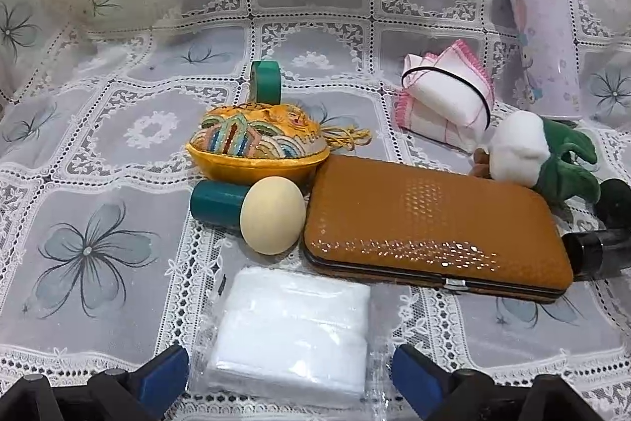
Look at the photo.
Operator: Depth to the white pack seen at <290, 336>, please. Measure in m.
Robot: Close to 0.137 meters.
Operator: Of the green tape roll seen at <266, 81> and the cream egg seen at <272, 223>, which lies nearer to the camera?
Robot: Going with the cream egg.
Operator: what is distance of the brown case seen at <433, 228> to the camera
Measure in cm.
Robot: Maybe 18.2 centimeters.
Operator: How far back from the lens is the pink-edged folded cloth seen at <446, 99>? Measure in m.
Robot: About 0.234 meters from the camera.
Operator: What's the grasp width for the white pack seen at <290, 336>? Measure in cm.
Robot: I'd estimate 5.8 centimeters.
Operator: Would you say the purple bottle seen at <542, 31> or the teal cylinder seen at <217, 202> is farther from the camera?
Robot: The purple bottle is deeper.
